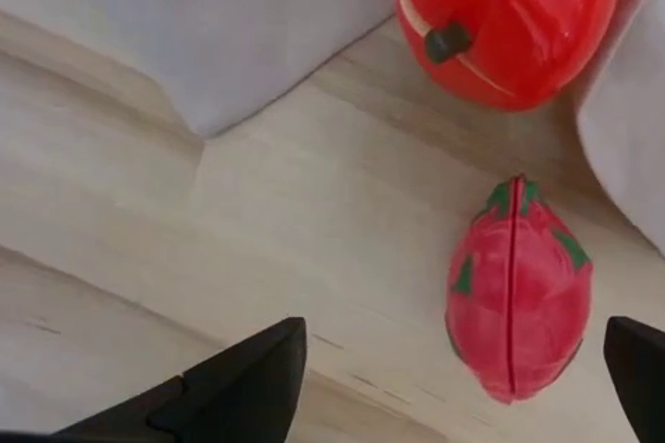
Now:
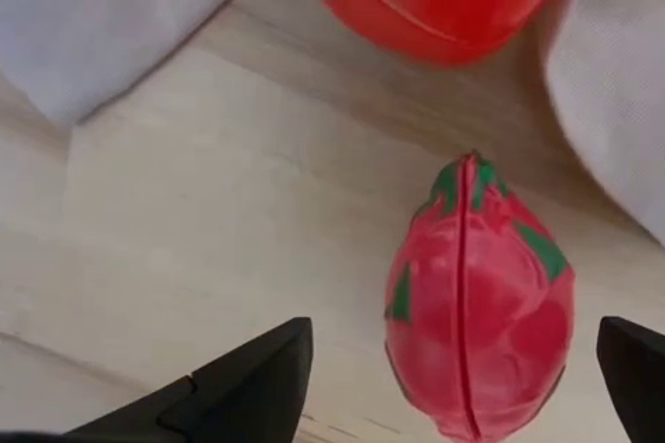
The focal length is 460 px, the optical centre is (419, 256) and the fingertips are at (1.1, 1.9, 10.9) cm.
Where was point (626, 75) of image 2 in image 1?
[638, 123]
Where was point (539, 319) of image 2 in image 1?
[566, 299]
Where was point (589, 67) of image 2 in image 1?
[610, 115]
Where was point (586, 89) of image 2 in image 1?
[607, 132]
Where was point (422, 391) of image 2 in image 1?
[473, 351]
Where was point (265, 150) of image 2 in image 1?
[351, 164]
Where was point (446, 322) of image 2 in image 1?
[500, 296]
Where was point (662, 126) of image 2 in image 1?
[664, 161]
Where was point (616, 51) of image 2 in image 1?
[631, 104]
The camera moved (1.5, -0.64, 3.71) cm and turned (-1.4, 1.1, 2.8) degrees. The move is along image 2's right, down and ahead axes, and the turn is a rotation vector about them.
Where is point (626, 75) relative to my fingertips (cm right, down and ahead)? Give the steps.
Same point in image 1: (638, 123)
Lens distortion: small
Without the rotation = (638, 123) rotated by (1.4, -1.1, -2.8) degrees = (622, 102)
Parallax in y = 102 - 75 = 27 px
Pixels from centre = 102 - 256 = -154 px
Depth = (focal length * move down - pixels from centre * move ahead) / parallax = (460 * (-0.64) - (-154) * 3.71) / 27 = (-294.4 - (-571.34)) / 27 = 276.94 / 27 = 10.3 cm
Right of the camera = (x - centre x) * depth / focal length = (626 - 419) * 10.3 / 460 = 4.6 cm
Down from the camera = (y - centre y) * depth / focal length = (75 - 256) * 10.3 / 460 = -4.1 cm
From the fingertips = (right, down, depth) - fingertips = (4.6, -4.1, 10.3) - (1.1, 1.9, 10.9) = (3.5, -6.0, -0.6) cm
Would closing now pinch that exact spot? no
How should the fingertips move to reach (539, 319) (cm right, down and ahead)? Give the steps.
Same point in image 1: (566, 299)
Lens distortion: small
Without the rotation = (566, 299) rotated by (1.4, -1.1, -2.8) degrees = (558, 281)
Parallax in y = 281 - 319 = -38 px
Pixels from centre = 281 - 256 = 25 px
Depth = (focal length * move down - pixels from centre * move ahead) / parallax = (460 * (-0.64) - 25 * 3.71) / (-38) = (-294.4 - 92.75) / (-38) = -387.15 / (-38) = 10.2 cm
Right of the camera = (x - centre x) * depth / focal length = (539 - 419) * 10.2 / 460 = 2.7 cm
Down from the camera = (y - centre y) * depth / focal length = (319 - 256) * 10.2 / 460 = 1.4 cm
From the fingertips = (right, down, depth) - fingertips = (2.7, 1.4, 10.2) - (1.1, 1.9, 10.9) = (1.6, -0.5, -0.7) cm
Would closing now pinch that exact spot? yes
